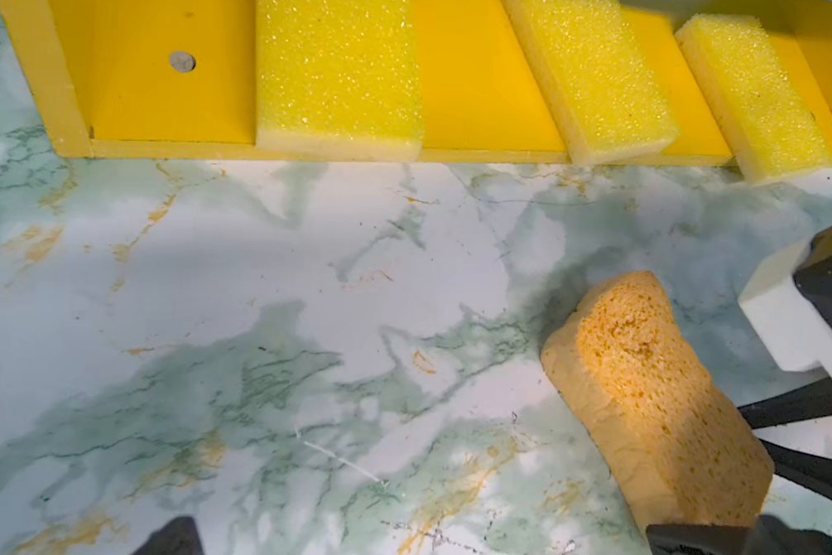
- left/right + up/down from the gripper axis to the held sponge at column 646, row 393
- right by 8.0 centimetres, down by 8.0 centimetres
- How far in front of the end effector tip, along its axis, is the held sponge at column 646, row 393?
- 12.3 centimetres
